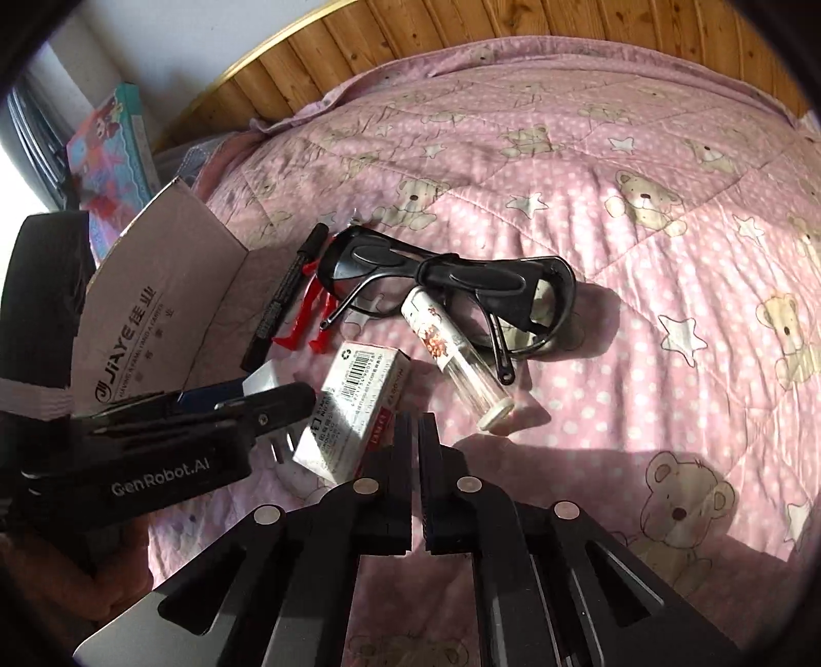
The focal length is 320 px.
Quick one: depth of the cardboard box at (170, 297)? approximately 21.8 centimetres
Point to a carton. (354, 405)
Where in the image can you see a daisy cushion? not in the image
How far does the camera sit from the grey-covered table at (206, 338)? not in view
